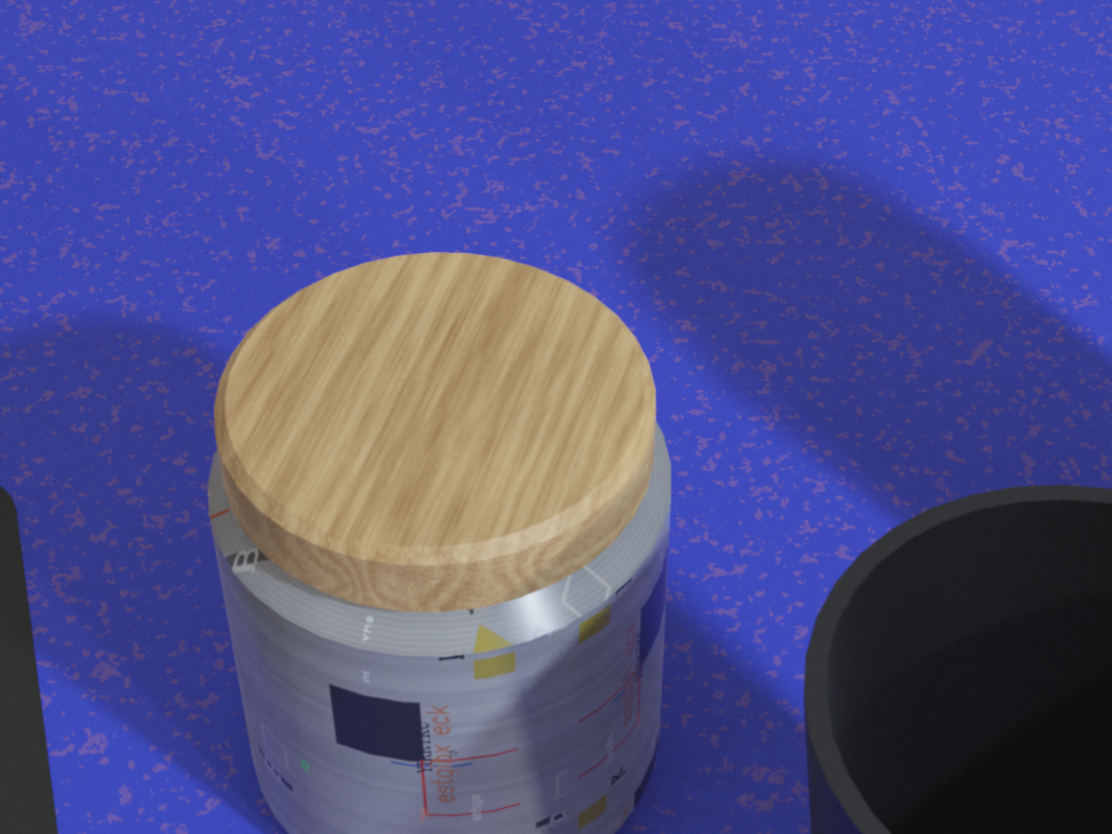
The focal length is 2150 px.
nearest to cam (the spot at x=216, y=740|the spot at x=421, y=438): the spot at x=421, y=438
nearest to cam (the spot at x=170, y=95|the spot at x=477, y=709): the spot at x=477, y=709
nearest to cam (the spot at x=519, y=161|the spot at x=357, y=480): the spot at x=357, y=480
